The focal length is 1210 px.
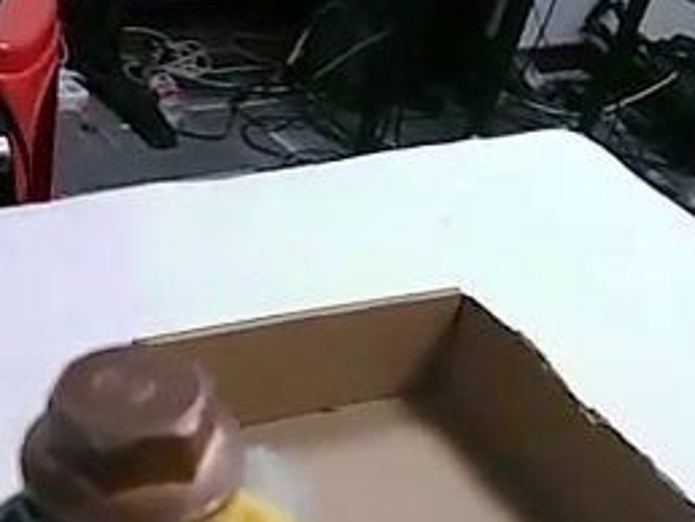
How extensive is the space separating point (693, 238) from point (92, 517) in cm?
64.7

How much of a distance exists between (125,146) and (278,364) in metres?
1.689

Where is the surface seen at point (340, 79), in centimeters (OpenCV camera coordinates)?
(-1.6, -37.9, 257.3)

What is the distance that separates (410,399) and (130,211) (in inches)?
6.87

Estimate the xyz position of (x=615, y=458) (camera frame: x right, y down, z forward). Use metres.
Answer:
(0.094, 0.070, 0.442)

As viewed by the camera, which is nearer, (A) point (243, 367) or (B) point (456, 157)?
(A) point (243, 367)

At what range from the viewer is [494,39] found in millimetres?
2404

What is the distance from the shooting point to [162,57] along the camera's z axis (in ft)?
8.040

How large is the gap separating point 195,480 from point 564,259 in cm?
56.1

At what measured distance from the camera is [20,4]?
153.5cm

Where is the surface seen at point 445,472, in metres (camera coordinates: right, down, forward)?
(0.037, 0.081, 0.471)

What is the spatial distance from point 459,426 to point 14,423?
0.584ft

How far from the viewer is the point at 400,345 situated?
1.595ft

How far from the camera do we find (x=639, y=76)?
2.974 m

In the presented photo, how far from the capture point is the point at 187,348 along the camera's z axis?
42.0 centimetres

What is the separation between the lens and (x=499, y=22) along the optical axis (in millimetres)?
2403

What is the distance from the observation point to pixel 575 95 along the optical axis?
2851 millimetres

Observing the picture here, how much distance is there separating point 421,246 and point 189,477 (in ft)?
1.723

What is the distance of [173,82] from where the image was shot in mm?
2363
